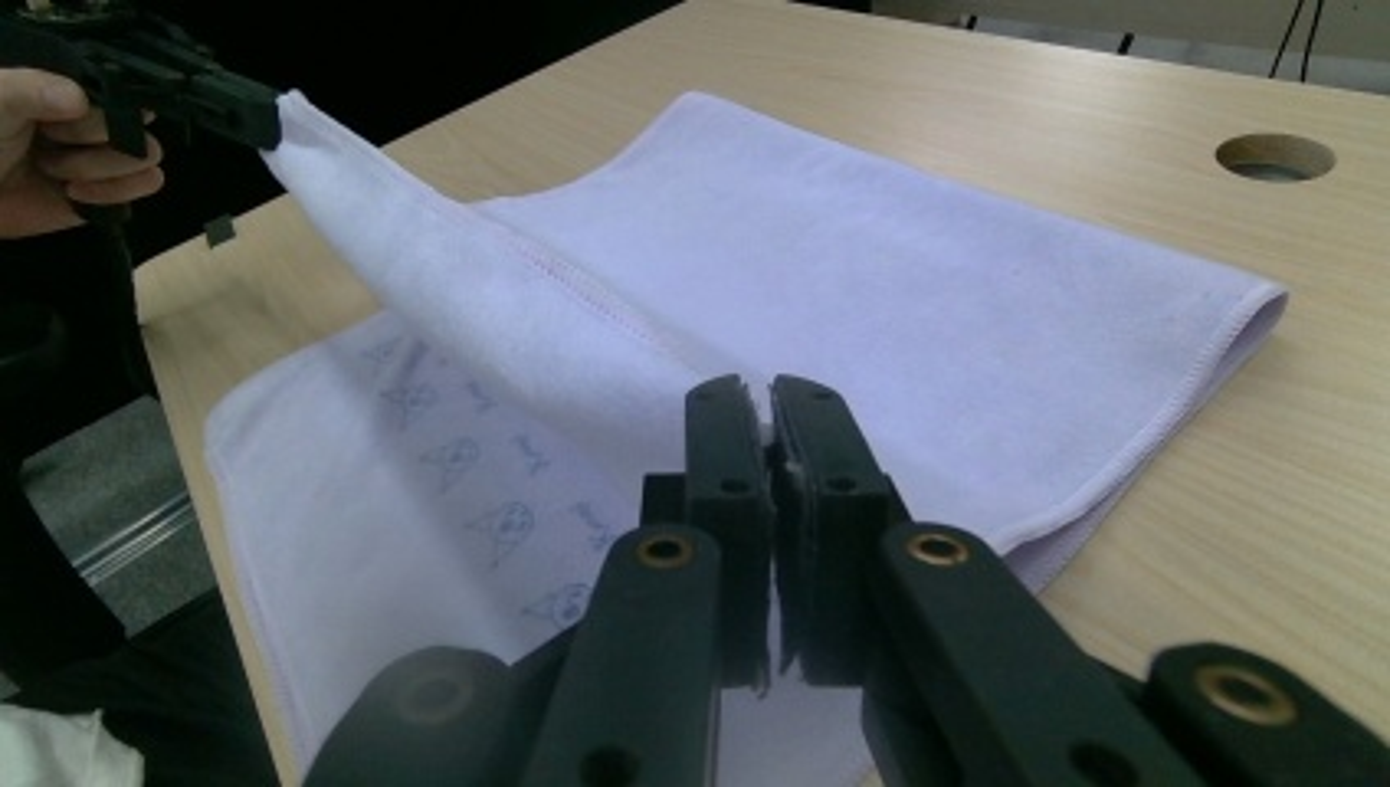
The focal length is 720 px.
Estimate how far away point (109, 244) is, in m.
0.408
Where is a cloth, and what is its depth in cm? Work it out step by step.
Pixel: (431, 454)
Edges: (207, 448), (1119, 234)
Size in pixels = sqrt((1119 - 207)^2 + (448 - 234)^2) = 937 px
True size: about 47.5 cm
Depth = focal length * true size / size in pixels = 720 * 47.5 / 937 = 36.5 cm
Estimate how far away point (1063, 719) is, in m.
0.047
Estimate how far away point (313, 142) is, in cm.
31.1
